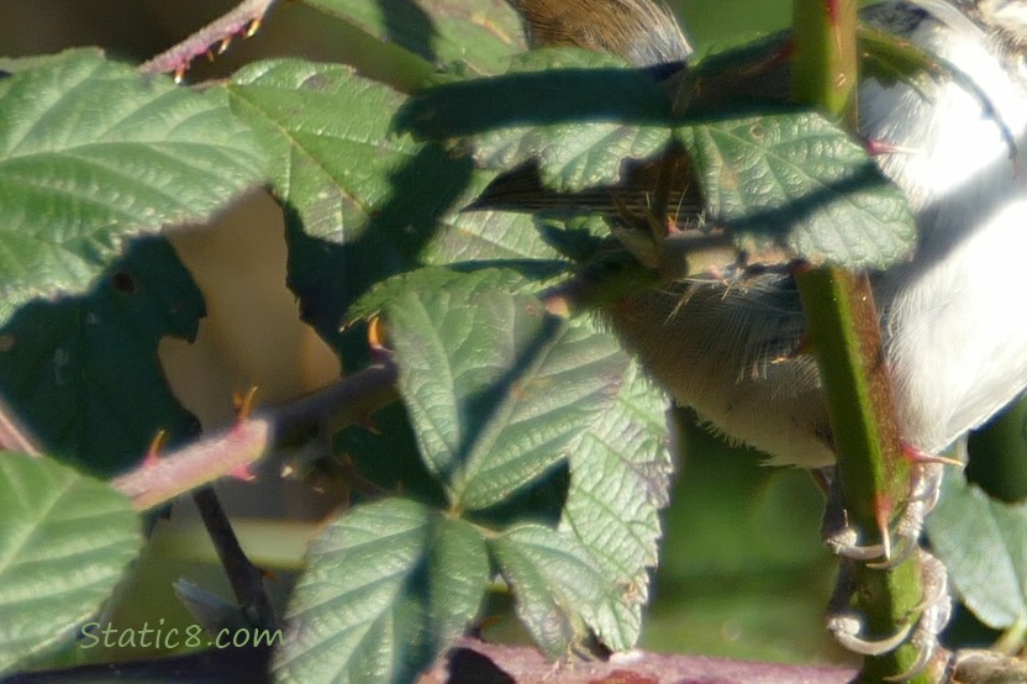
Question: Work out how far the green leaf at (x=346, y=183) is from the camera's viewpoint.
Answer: about 219 millimetres

